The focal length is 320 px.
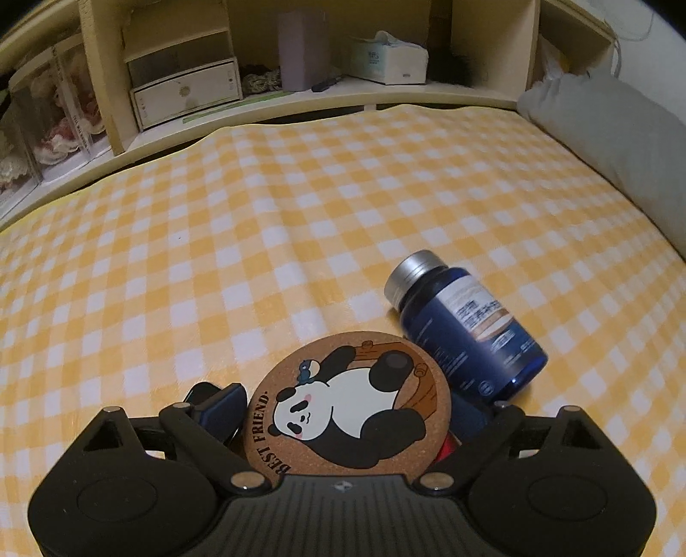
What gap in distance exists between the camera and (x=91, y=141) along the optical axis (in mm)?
316

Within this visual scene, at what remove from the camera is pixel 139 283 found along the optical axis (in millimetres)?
209

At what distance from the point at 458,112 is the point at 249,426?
0.498m

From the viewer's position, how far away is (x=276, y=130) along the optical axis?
337 millimetres

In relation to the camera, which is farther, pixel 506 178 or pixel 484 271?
pixel 506 178

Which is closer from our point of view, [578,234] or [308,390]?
[308,390]

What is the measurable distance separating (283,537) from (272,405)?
0.098 meters

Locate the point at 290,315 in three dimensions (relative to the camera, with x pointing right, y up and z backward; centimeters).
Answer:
(-3.2, -0.2, -19.6)

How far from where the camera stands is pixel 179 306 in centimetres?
19.9

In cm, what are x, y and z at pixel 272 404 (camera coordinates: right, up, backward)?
(-3.2, -4.2, -14.0)

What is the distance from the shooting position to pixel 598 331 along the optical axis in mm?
187

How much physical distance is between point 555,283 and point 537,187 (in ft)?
0.489

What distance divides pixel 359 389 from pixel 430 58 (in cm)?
67.0

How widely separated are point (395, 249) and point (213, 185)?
0.183m

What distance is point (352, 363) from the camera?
0.494ft

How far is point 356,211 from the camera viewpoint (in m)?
0.255

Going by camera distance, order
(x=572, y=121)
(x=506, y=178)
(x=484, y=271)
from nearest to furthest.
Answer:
(x=484, y=271)
(x=506, y=178)
(x=572, y=121)

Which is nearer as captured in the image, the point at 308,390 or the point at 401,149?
the point at 308,390

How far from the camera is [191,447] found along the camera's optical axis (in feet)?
0.232

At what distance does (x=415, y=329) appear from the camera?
164 mm

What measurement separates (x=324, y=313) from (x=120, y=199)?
27.2cm

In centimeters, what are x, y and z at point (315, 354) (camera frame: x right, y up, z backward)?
(-1.3, -2.1, -15.8)

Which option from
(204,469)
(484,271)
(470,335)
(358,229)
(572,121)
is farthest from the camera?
(572,121)
